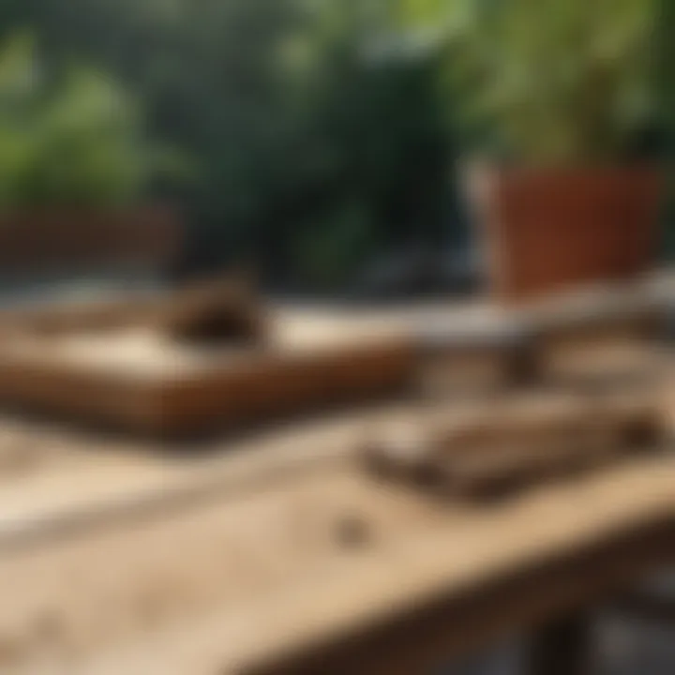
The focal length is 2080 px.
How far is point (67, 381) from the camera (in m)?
1.666
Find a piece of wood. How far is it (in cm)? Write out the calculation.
Pixel: (518, 442)
Edge pixels: (369, 465), (662, 420)
Size in pixels = sqrt((662 - 369)**2 + (465 - 420)**2) = 296 px
Actual size ~ 21.4 cm
Distance = focal length * actual size / size in pixels = 2080 * 21.4 / 296 = 150.4 cm
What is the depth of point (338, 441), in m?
1.579
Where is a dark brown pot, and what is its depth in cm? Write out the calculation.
Pixel: (564, 227)
Edge pixels: (484, 236), (656, 216)
Size in pixels = sqrt((656 - 484)**2 + (236 - 216)**2) = 173 px
Actual size ~ 18.5 cm
Distance = focal length * actual size / size in pixels = 2080 * 18.5 / 173 = 222.4 cm
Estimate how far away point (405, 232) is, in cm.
253.4
